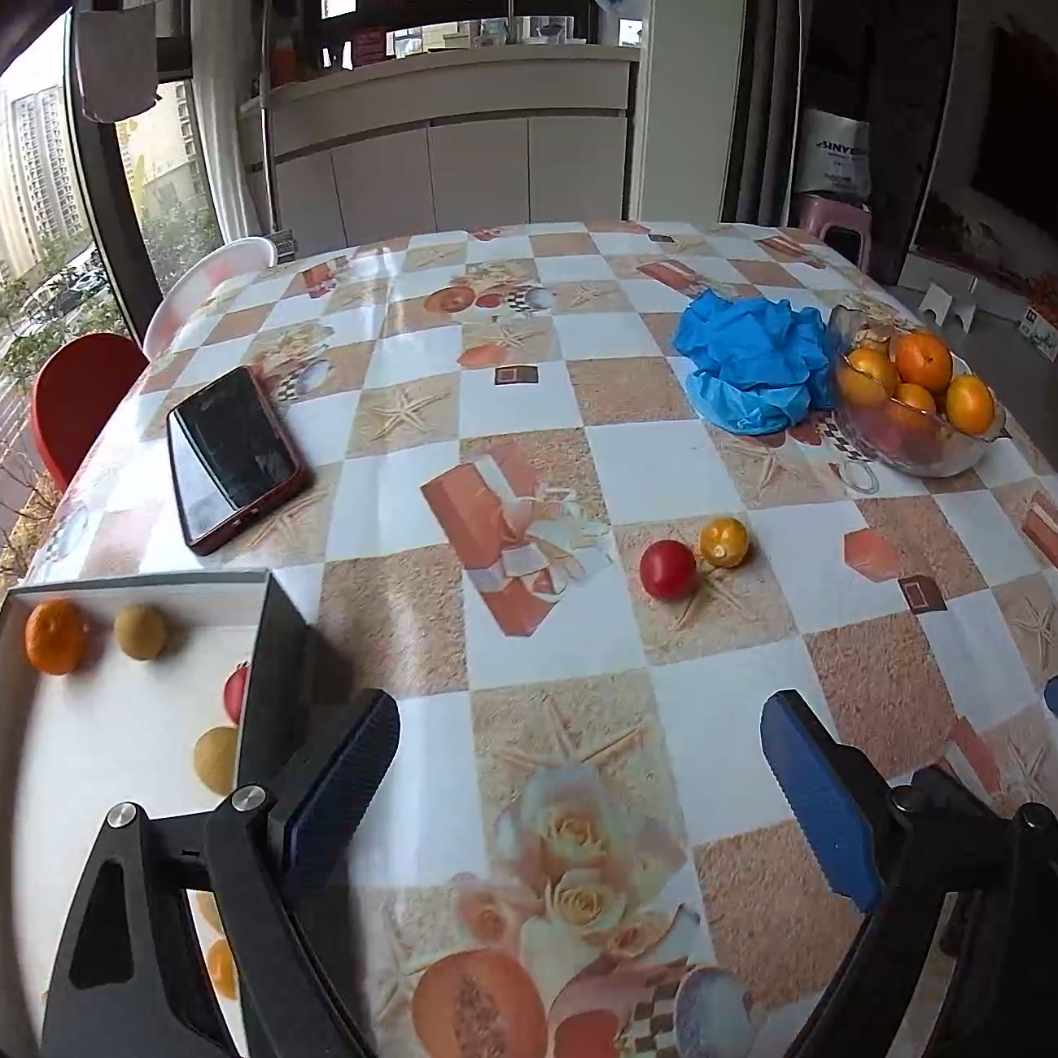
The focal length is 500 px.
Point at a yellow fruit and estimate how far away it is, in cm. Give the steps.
Location: (723, 542)
Opposite edges: (698, 542), (751, 542)
Span in pixels = 751 - 698 = 53 px
Physical span ≈ 2.2 cm
Distance = focal length × physical span / span in pixels = 500 × 2.2 / 53 = 20.8 cm
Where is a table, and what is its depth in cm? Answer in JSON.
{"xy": [640, 456], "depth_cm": 24.0}
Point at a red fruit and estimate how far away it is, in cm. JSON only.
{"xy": [668, 568], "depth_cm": 18.2}
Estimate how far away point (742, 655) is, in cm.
17.8
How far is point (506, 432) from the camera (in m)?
0.25
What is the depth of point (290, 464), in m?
0.22
